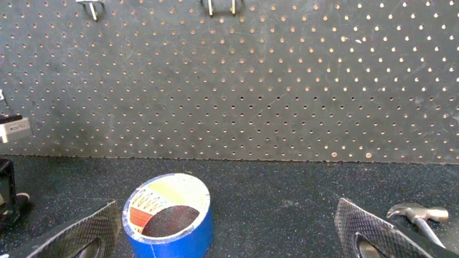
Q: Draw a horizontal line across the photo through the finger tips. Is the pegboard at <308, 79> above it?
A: yes
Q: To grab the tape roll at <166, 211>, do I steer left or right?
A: left
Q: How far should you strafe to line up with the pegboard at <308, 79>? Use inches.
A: 4.0 inches right
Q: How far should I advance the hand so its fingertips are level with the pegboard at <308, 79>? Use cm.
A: 23.7 centimetres
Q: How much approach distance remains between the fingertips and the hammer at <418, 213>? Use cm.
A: 11.6 centimetres
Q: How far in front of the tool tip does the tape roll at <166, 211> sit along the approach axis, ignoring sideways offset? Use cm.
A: 13.8 centimetres
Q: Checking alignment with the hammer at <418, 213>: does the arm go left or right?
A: right
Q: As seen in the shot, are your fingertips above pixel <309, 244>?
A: yes
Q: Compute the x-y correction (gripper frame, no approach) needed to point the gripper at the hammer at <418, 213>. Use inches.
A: 8.3 inches right / 5.1 inches down
